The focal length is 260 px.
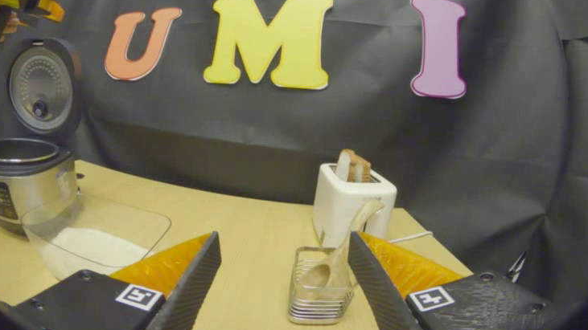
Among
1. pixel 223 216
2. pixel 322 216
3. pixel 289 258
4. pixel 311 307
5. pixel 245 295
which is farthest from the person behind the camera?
pixel 223 216

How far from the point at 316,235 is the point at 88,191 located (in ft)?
2.078

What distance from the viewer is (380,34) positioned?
0.575 metres

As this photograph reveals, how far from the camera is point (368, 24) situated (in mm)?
580

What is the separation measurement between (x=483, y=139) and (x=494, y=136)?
39 millimetres

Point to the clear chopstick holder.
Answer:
[319, 294]

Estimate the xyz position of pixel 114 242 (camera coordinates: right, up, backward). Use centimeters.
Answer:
(-32.9, -17.4, -39.1)

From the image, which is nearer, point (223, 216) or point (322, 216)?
point (322, 216)

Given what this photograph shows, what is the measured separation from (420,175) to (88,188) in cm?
95.5

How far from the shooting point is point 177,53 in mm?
712

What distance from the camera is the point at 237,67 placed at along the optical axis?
682 mm

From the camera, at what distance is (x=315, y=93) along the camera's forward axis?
0.647 meters

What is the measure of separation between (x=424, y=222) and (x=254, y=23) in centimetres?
81.4

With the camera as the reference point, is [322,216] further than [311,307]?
Yes

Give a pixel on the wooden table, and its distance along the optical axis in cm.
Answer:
(247, 324), 26.8 cm

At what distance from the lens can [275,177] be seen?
0.733m

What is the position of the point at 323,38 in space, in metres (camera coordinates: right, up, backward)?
(0.082, 0.368, -0.613)

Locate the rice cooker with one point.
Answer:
(18, 185)

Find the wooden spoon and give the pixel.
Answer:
[340,253]

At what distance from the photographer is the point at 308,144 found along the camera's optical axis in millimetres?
683

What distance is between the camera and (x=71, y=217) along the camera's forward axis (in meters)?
0.422

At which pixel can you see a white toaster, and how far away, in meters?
(353, 201), 0.444 meters
